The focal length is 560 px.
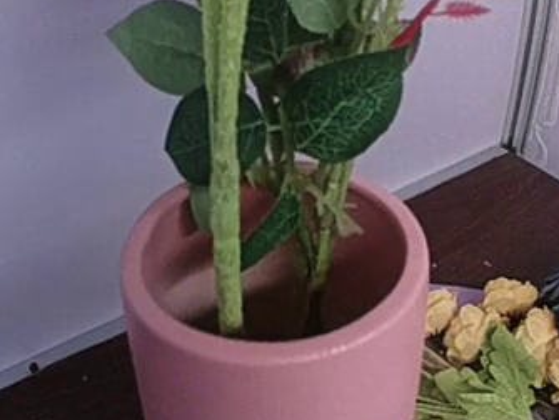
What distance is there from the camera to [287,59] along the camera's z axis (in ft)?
0.499

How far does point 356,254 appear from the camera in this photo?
183 mm

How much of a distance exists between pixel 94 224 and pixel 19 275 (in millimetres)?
78

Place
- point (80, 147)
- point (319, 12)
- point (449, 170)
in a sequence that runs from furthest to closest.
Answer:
point (449, 170)
point (80, 147)
point (319, 12)

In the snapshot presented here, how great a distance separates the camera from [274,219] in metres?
0.172

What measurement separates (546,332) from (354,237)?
303 mm

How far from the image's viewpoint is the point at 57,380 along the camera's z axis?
0.447 m

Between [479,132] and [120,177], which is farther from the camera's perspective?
[479,132]

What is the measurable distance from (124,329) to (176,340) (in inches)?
15.38

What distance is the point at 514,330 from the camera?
44.0 cm

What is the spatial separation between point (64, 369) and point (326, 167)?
38.5cm

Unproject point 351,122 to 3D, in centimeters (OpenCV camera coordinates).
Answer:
(2.0, -2.4, 15.4)

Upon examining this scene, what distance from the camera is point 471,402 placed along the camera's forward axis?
0.390 meters

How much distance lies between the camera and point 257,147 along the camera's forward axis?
0.162 meters

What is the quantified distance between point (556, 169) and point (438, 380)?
48.3cm

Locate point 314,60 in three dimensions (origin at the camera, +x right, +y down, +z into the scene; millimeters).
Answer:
(10, -41, 152)

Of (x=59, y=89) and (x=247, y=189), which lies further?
(x=59, y=89)

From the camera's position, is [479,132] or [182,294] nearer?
[182,294]

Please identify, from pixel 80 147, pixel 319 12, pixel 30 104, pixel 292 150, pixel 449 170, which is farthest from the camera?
pixel 449 170

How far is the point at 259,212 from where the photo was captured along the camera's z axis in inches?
6.92

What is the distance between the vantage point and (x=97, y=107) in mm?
416

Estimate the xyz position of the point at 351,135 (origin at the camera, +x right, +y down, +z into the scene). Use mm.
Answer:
(20, -21, 157)

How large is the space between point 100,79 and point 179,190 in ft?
0.859
